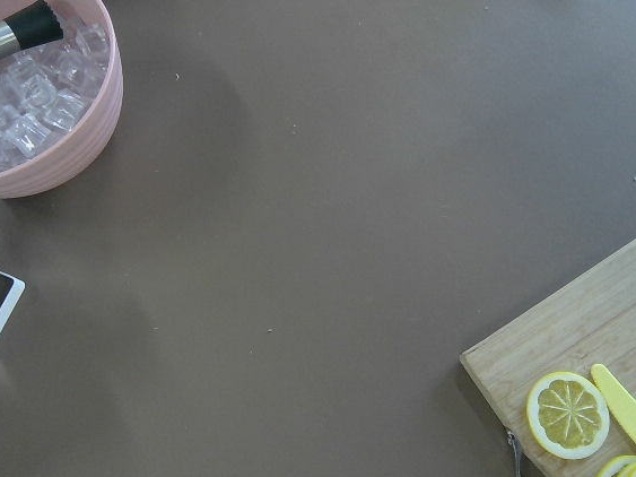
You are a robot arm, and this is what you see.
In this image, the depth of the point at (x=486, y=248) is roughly 0.433 metres.
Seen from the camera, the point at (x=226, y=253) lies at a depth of 0.433 metres.
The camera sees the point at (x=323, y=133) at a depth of 0.469 metres.
